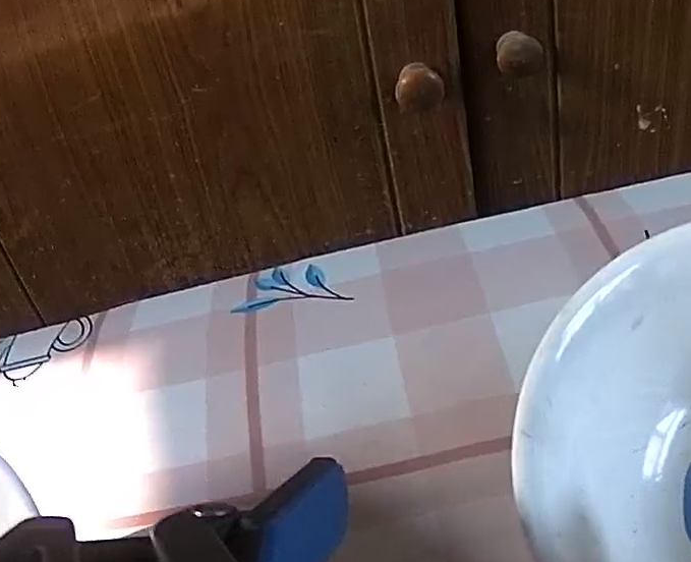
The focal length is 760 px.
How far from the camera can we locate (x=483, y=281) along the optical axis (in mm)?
269

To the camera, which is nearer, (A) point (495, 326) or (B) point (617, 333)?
(B) point (617, 333)

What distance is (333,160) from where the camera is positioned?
0.458m

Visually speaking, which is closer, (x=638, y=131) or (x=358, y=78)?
(x=358, y=78)

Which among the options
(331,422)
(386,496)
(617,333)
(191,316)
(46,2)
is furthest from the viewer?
(46,2)

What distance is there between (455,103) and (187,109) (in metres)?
0.157

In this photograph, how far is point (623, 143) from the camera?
466 mm

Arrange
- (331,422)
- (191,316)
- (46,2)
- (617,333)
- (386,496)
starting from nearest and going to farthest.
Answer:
(617,333), (386,496), (331,422), (191,316), (46,2)

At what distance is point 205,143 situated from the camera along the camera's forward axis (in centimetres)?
44.5

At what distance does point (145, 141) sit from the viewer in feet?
1.446

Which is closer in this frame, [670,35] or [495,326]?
[495,326]

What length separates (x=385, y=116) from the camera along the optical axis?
44.0 cm

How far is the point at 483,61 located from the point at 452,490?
0.289 m

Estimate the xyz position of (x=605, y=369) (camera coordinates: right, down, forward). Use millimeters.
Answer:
(62, 21, 173)

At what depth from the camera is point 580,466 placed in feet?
0.529

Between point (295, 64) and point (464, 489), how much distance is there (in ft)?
0.927

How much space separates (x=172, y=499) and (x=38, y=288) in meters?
0.320

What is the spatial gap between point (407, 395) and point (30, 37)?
1.012ft

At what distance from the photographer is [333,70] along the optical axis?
1.384ft

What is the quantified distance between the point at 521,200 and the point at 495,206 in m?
0.018

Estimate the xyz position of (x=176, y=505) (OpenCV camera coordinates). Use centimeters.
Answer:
(-5.5, 6.9, 22.8)

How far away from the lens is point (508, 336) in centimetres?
24.8

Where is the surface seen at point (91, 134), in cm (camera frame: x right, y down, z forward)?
(-15.6, -8.6, 43.5)
